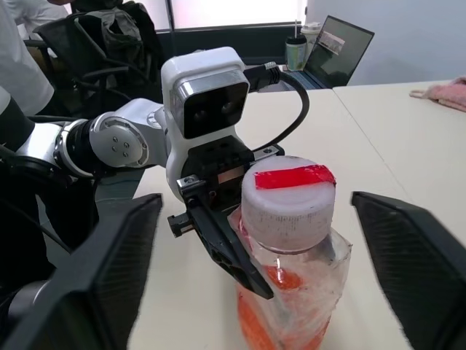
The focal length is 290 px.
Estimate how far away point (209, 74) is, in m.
0.158
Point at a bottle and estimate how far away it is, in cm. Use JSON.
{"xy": [282, 222], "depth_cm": 11.0}
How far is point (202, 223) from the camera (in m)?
0.162
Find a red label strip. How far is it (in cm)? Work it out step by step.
Position in the image: (311, 174)
Endpoints: (255, 179), (332, 174)
Size in pixels = sqrt((332 - 255)^2 + (179 - 174)^2) = 77 px
Real size ≈ 3.2 cm
Depth = focal length * real size / size in pixels = 290 * 3.2 / 77 = 12.1 cm
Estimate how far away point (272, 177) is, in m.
0.122
